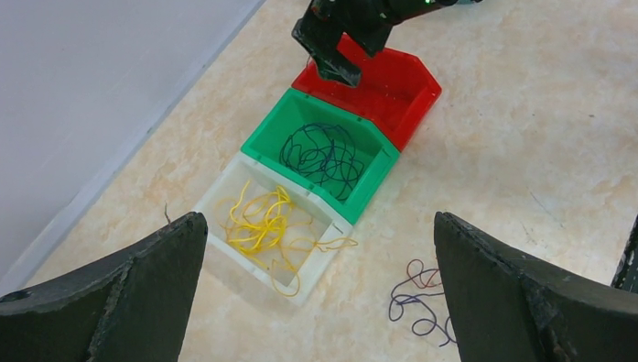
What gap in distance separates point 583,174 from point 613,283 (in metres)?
0.14

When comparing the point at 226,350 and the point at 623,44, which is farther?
the point at 623,44

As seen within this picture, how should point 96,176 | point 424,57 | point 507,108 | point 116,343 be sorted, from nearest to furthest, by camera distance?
point 116,343, point 507,108, point 424,57, point 96,176

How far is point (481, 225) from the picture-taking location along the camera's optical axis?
50.3 cm

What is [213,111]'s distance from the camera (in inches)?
27.45

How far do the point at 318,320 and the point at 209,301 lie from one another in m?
0.16

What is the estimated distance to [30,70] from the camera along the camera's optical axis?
542 millimetres

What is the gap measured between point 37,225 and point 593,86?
2.884ft

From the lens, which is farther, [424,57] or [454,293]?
[424,57]

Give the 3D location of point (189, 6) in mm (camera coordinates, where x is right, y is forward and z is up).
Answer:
(-235, 701, 314)

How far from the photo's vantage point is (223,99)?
2.309 feet

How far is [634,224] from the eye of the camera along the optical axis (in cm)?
46.2

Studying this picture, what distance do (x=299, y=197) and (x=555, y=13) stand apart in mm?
507

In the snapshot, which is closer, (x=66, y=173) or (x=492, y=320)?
(x=492, y=320)

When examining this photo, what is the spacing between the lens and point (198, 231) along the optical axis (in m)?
0.14

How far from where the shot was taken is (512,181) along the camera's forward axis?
1.700 ft

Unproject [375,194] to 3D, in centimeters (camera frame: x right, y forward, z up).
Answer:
(7.9, 55.5, -1.9)

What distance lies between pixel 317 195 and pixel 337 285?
0.12m

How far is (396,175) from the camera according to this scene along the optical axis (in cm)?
56.0

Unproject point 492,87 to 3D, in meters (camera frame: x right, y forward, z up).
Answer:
(0.259, 0.586, 0.140)

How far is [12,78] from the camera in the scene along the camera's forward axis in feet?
1.73

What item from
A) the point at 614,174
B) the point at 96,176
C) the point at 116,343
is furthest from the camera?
the point at 96,176

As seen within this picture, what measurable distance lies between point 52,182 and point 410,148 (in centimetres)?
57.1
